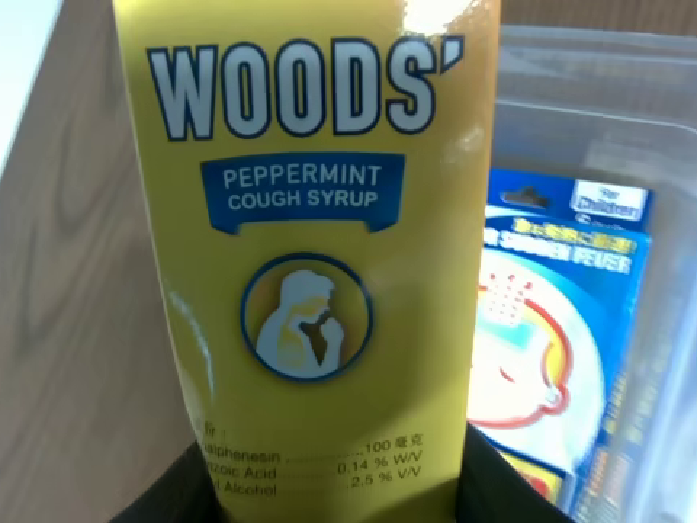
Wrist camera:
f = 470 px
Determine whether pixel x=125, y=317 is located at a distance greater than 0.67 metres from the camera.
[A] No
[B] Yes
A
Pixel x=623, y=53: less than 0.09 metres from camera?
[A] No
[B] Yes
A
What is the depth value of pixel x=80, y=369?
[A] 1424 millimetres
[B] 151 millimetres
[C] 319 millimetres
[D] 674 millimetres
C
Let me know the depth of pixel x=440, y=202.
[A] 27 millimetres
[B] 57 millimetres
B
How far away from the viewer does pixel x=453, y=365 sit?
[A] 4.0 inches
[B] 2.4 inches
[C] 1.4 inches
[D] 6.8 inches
B
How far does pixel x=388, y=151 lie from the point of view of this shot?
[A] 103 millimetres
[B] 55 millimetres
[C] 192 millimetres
B
